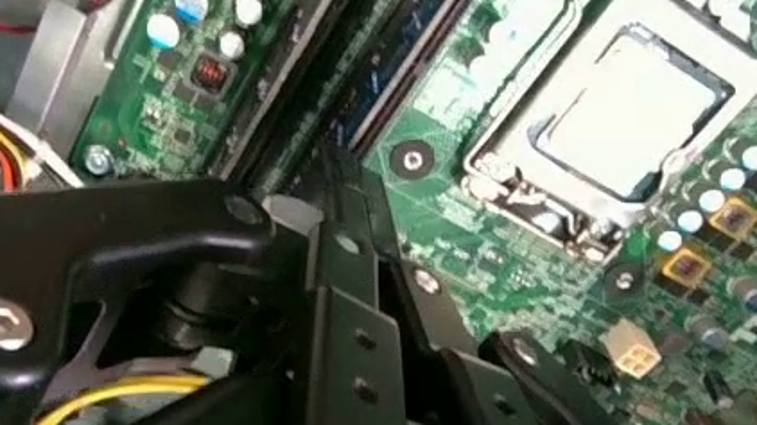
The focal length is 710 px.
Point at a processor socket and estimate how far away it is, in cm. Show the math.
Pixel: (635, 79)
Endpoints: (525, 222), (696, 6)
Size in the image = sqrt((696 - 525)^2 + (222 - 6)^2) = 275 px
Real size ≈ 6.7 cm
Distance = focal length * real size / size in the image = 710 * 6.7 / 275 = 17.3 cm
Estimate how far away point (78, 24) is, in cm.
18.1
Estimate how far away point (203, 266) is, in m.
0.11
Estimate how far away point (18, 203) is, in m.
0.09
